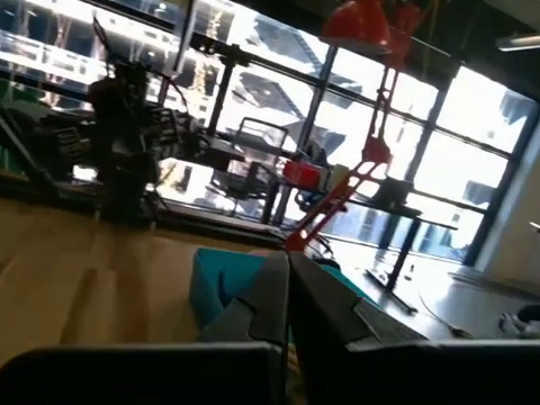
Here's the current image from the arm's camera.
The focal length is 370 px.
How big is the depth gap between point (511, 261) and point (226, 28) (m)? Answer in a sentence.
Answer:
Point (511, 261) is farther by 1.35m.
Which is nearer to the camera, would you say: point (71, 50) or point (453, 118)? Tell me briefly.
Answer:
Should be point (71, 50).
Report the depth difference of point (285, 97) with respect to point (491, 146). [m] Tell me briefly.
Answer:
-0.87m, approximately.
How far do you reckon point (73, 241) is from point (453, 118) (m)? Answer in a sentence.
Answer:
The distance is about 4.68m.
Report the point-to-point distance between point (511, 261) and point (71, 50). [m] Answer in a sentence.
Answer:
My estimate is 5.54m.
